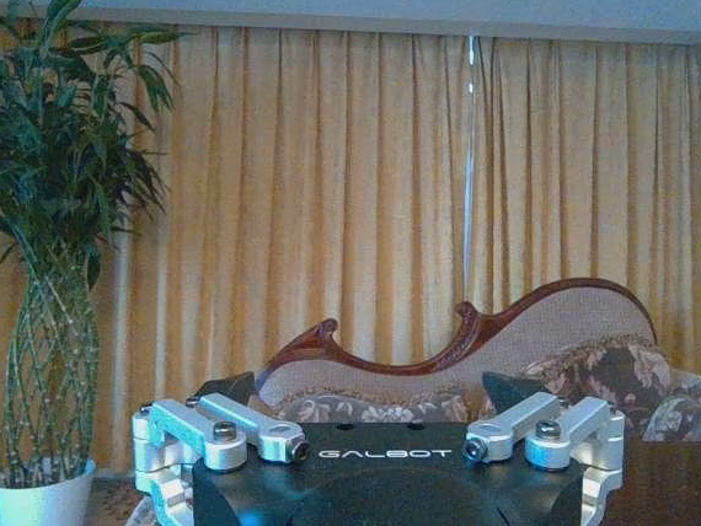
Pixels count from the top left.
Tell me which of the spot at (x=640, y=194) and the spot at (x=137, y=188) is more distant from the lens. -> spot at (x=640, y=194)
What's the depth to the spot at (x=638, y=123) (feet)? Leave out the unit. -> 8.5
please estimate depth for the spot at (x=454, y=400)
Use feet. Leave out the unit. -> 5.7
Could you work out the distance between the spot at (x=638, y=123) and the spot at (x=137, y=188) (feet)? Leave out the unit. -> 8.3
